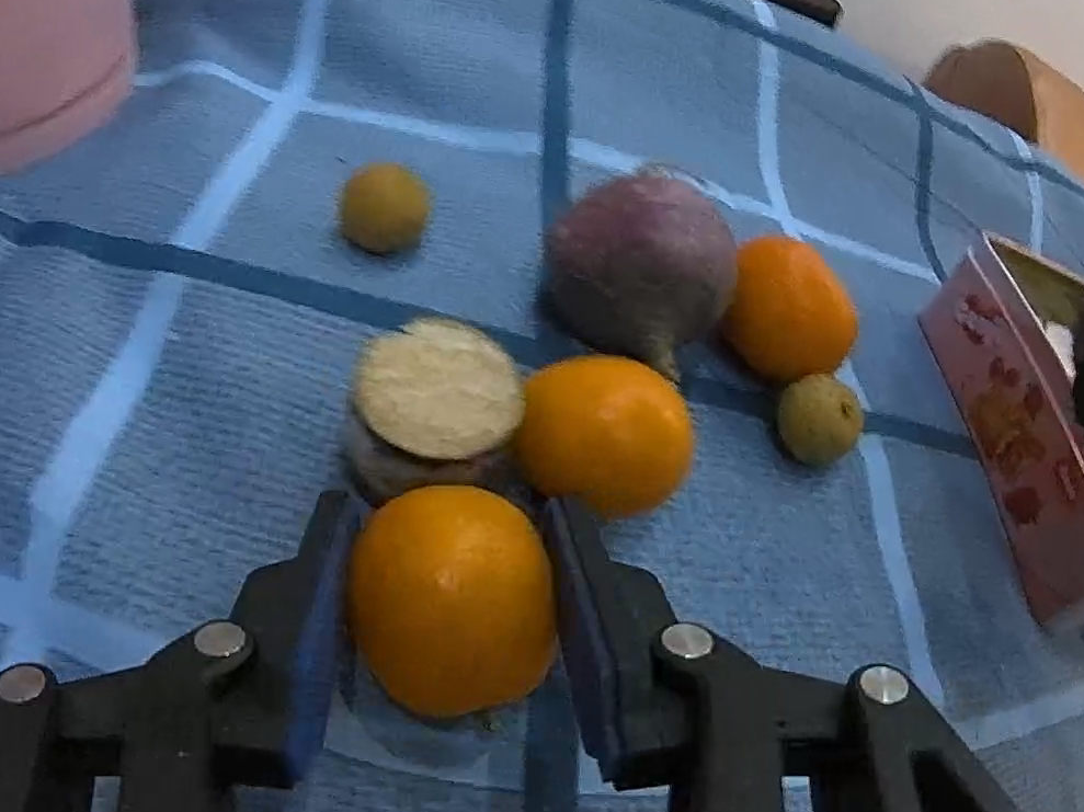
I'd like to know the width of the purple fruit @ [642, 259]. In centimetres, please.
4.8 centimetres

